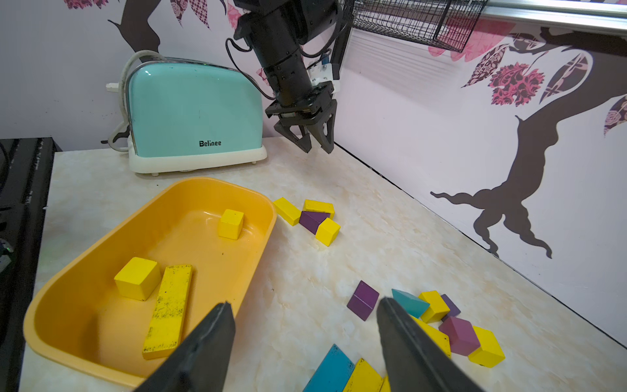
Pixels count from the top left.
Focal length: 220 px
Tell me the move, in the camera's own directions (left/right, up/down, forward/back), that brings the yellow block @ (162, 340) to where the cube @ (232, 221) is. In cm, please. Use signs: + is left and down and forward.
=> (-2.7, -9.2, 12.5)
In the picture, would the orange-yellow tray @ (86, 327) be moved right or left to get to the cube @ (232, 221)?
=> right
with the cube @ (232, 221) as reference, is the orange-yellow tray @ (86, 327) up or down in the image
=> down
